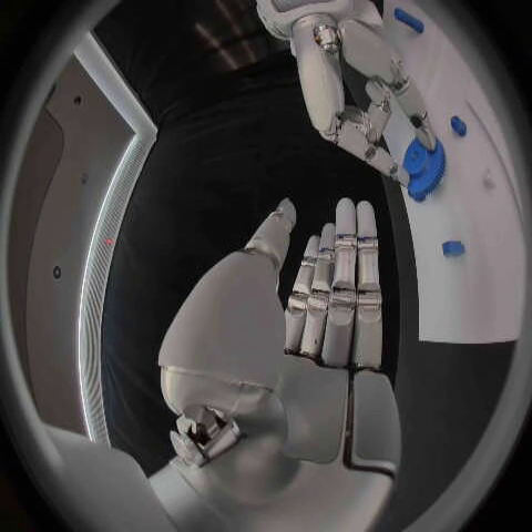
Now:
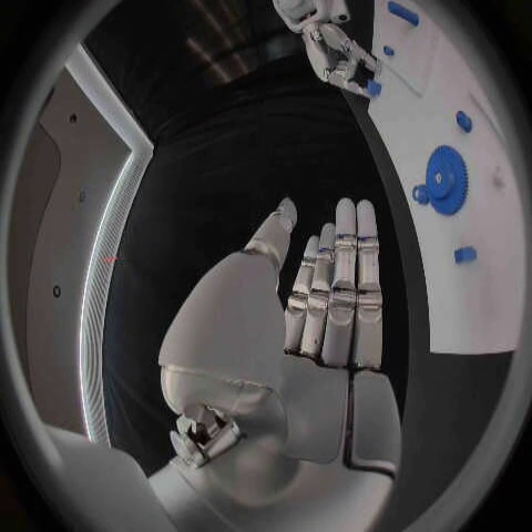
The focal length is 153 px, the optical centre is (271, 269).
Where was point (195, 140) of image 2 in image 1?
[199, 125]
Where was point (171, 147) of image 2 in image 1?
[174, 132]
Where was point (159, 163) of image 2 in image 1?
[162, 147]
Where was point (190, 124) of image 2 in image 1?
[194, 110]
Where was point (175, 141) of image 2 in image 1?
[179, 126]
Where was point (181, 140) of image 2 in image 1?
[185, 125]
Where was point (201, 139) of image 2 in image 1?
[205, 125]
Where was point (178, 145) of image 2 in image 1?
[182, 130]
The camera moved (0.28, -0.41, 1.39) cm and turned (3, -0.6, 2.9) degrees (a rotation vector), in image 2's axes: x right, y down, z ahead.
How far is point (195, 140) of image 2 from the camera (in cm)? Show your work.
In image 1: (199, 125)
Lens distortion: too large to triangulate
Estimated depth ≈ 103.4 cm
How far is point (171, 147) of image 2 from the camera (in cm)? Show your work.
In image 1: (174, 132)
Lens distortion: too large to triangulate
Estimated depth ≈ 108.9 cm
